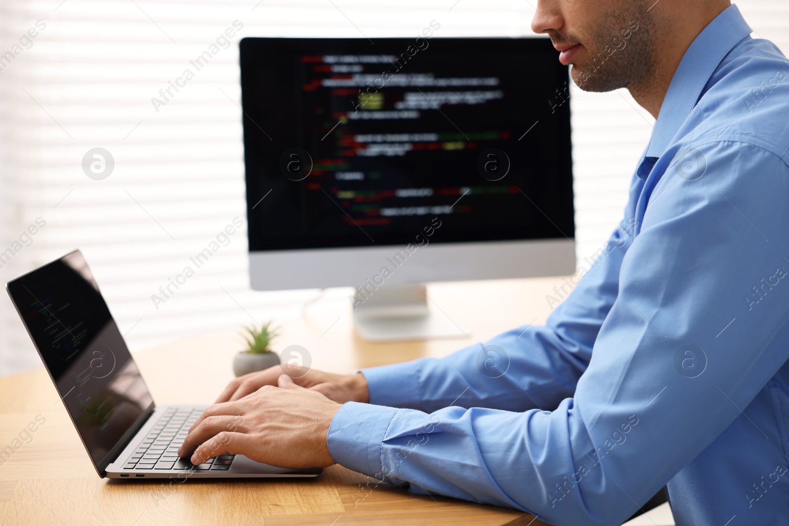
> How long is the monitor stand at its longest point (centimeters)?
23 centimetres
> Exceeds 3 centimetres in width: the shirt cuff at 360,437?
yes
> distance from camera to the monitor stand (centimeters)?
197 centimetres
> Along whichever side is longest, how long is the laptop (centimeters)?
34 centimetres
> How long would a straight line from the laptop at 112,382 to the shirt cuff at 360,437 be (centimeters)?
36 centimetres
> Need to know the nearer one: the computer monitor or the shirt cuff at 360,437.
the shirt cuff
